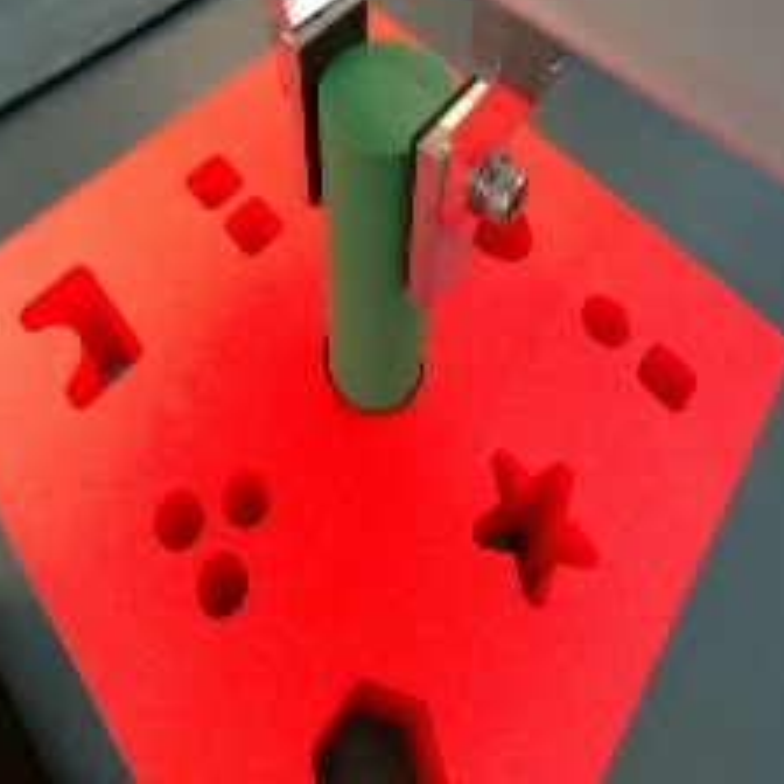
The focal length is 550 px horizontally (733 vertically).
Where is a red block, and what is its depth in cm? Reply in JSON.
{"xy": [236, 558], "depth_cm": 15.9}
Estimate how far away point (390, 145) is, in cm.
11.7
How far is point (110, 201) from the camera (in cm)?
21.3
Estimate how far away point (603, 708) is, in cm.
14.5
